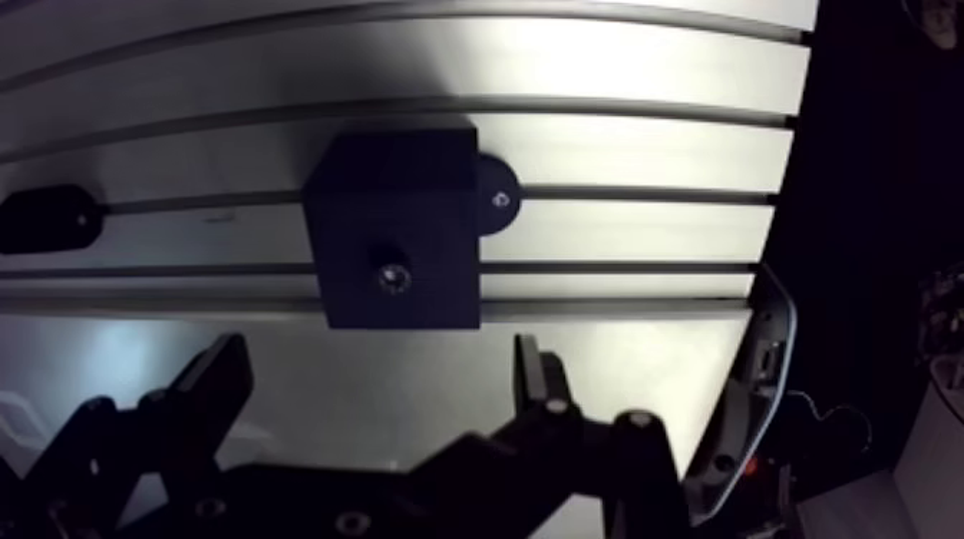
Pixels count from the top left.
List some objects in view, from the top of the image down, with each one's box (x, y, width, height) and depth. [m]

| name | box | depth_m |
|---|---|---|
| black plastic part | [303, 129, 178, 199] | 0.227 |
| black plastic part | [476, 155, 48, 80] | 0.284 |
| black plastic part | [0, 185, 105, 70] | 0.287 |

